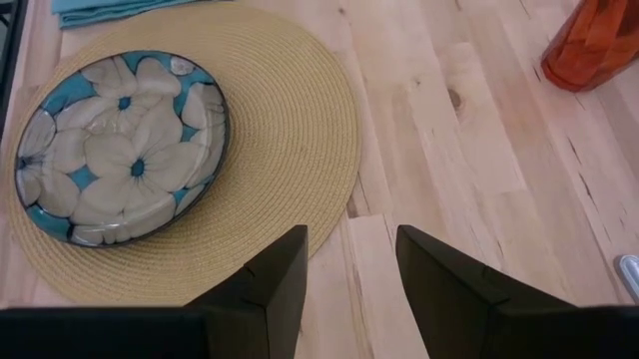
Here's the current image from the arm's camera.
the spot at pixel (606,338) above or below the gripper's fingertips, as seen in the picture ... below
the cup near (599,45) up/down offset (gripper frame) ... 2.7 in up
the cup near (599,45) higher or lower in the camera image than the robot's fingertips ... higher
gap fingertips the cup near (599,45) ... 13.0 in
